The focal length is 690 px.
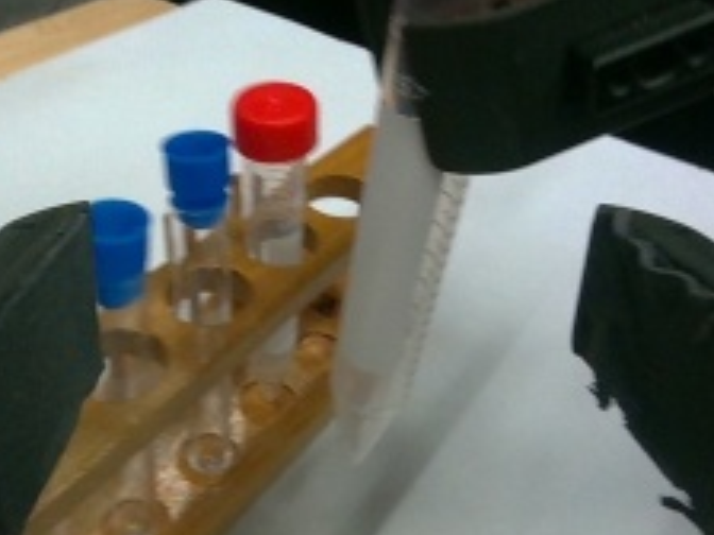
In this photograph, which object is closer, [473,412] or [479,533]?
[479,533]

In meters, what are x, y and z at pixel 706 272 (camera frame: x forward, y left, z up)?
(0.082, -0.038, 0.000)

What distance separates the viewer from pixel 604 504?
25.1 centimetres

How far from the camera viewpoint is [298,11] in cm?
123.7

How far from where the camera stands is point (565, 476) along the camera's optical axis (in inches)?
10.11

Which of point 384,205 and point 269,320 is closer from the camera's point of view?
point 384,205

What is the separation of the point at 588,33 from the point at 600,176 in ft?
1.12

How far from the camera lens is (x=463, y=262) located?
33.5cm

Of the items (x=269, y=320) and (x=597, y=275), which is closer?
(x=597, y=275)

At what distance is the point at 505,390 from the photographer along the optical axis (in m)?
0.28

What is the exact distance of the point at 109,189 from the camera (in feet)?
1.11

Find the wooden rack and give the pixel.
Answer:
[237, 367]

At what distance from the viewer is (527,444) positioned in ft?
0.87

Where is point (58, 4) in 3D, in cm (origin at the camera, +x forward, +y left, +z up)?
(189.1, 87.3, 77.2)

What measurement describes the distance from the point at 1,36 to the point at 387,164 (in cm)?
49.6

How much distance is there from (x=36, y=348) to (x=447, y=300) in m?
0.25

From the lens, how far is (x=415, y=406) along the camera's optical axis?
0.883 ft

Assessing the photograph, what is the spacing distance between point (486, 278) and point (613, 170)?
138mm
